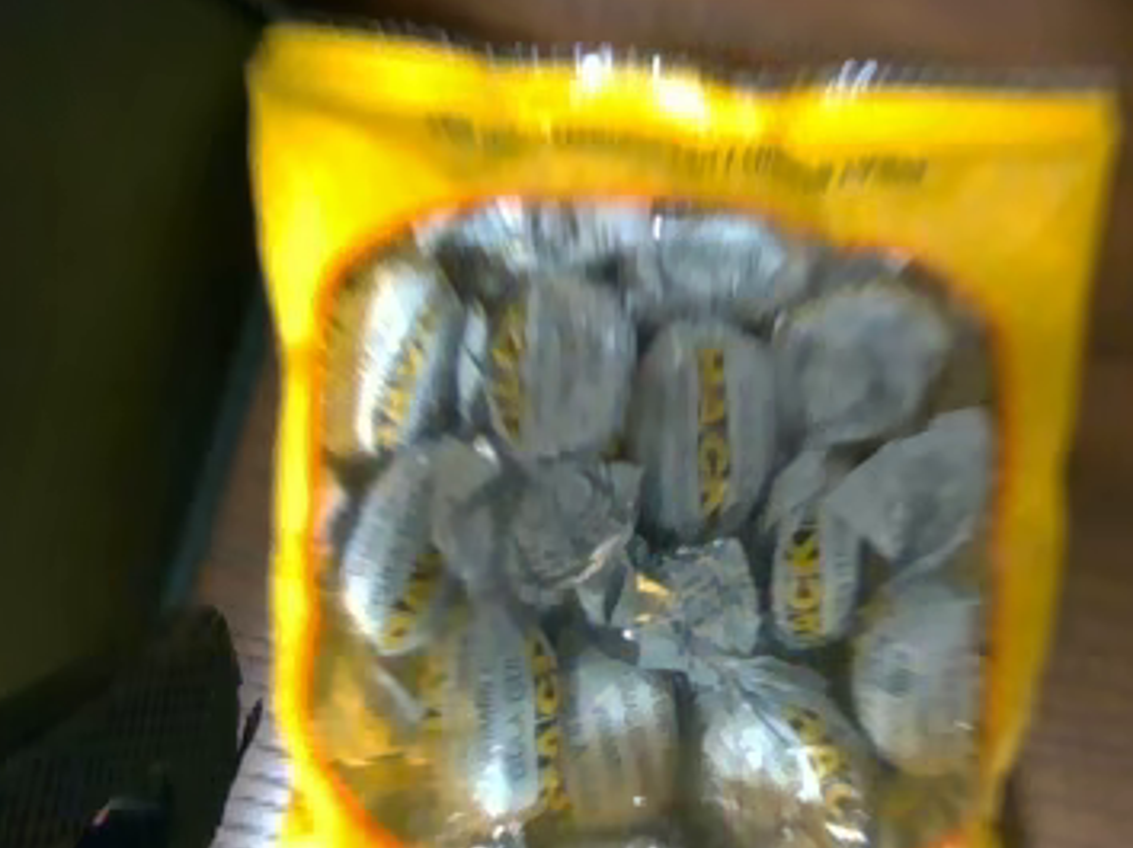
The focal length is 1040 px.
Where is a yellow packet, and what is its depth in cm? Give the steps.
Location: (670, 296)
Edges: (279, 450), (1065, 504)
Size in pixels = √((1065 − 279)² + (504 − 450)²) = 788 px
True size ≈ 9.2 cm
Distance = focal length × true size ÷ size in pixels = 1040 × 9.2 ÷ 788 = 12.1 cm
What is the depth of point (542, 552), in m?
0.11
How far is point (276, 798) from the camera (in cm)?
13.8
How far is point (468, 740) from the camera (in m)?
0.11
